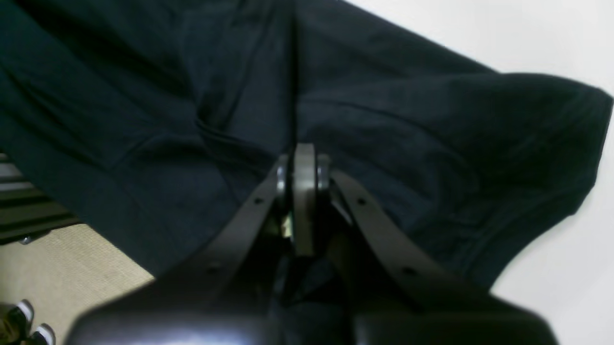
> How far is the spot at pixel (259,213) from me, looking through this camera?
about 79 millimeters
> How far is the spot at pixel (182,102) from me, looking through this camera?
about 198 millimeters
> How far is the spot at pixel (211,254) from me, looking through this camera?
about 61 millimeters
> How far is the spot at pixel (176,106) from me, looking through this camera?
about 199 millimeters
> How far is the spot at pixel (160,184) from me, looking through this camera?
about 193 millimeters
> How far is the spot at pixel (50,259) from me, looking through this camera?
about 1088 millimeters
